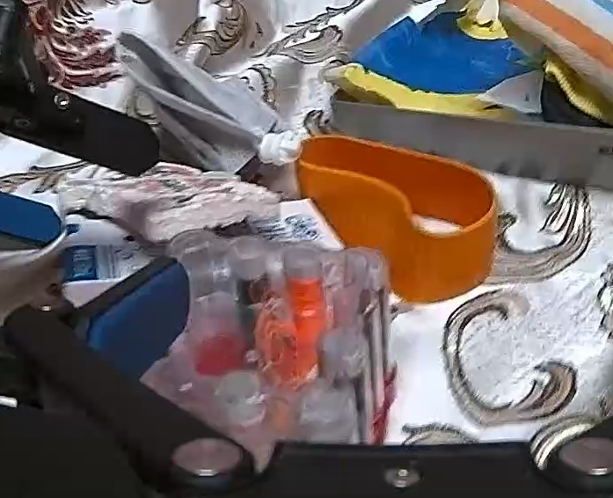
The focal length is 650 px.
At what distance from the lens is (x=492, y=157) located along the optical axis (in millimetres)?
295

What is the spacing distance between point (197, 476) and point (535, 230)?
0.764 ft

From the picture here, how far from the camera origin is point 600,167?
0.264 meters

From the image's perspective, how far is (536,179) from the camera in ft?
0.943

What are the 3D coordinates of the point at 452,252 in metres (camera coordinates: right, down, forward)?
(0.053, 0.002, 0.239)

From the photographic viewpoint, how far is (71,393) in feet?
0.253

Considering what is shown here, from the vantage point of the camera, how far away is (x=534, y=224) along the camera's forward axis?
0.268 meters

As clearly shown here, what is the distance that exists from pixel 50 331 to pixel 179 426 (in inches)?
1.23

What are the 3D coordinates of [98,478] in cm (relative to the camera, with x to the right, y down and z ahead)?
(-2.1, 2.2, 5.9)

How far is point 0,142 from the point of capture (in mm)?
348

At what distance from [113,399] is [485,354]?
170 mm

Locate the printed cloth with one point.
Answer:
(182,208)

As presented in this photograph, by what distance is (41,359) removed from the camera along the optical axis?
8.3 cm

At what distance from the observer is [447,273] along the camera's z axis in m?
0.243
